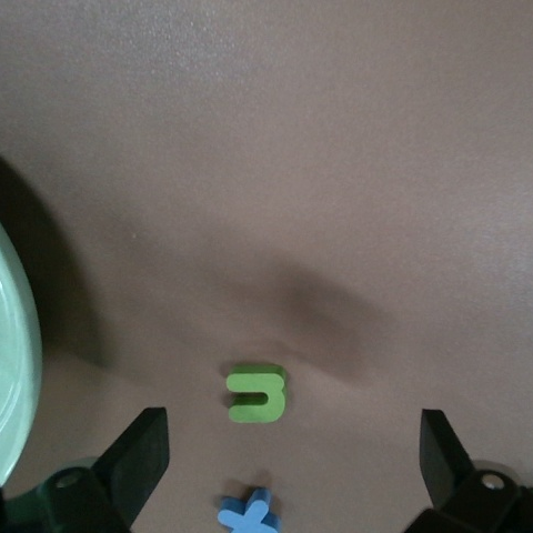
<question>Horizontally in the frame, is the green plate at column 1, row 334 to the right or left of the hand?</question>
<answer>Left</answer>
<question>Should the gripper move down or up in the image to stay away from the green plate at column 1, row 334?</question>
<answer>Down</answer>
